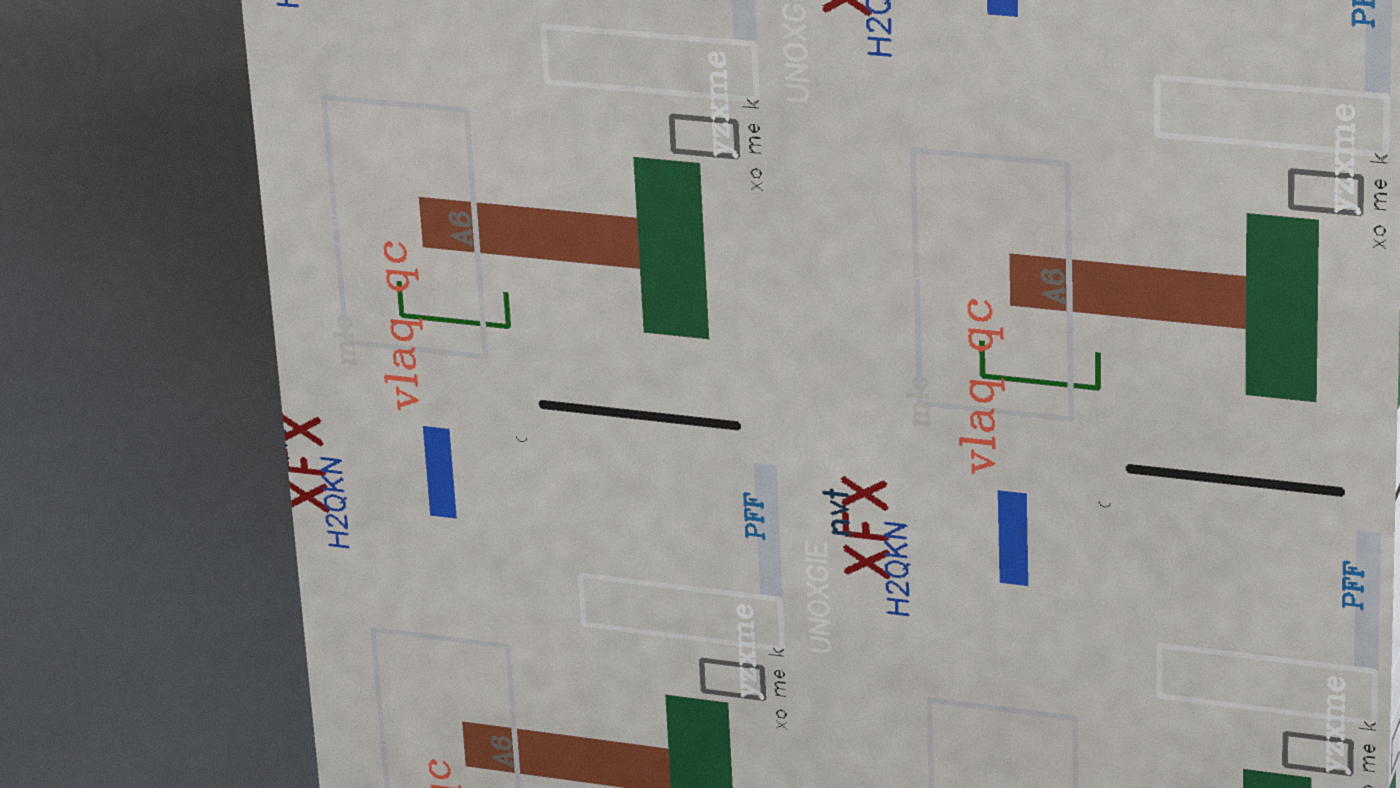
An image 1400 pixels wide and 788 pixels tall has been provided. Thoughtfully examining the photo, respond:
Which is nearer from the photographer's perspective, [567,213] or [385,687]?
[567,213]

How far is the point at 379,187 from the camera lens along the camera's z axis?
2.650ft

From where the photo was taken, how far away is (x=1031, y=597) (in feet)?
2.633

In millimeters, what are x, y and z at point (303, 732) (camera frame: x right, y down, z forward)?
(-86, 73, 1006)

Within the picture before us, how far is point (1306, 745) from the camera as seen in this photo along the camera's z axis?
2.619 feet

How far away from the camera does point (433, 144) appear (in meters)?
0.800

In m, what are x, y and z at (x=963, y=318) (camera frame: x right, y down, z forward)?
(0.044, -0.013, 0.782)

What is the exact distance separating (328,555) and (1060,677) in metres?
0.138

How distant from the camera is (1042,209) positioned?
76.8 cm

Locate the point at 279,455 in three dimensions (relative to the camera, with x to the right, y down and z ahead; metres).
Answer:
(-0.102, 0.015, 1.123)

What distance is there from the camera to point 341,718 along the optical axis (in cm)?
86.2

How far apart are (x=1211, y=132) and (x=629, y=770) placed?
17.5 cm

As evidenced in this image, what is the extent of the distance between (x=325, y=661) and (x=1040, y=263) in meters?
0.168

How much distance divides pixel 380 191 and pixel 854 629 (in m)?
0.113

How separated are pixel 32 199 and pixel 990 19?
0.560 meters

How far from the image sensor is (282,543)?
1083mm

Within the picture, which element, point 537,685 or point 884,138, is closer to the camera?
point 884,138

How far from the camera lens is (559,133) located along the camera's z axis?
791 mm

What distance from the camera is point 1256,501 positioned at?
0.780 meters

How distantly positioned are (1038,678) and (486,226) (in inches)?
4.90
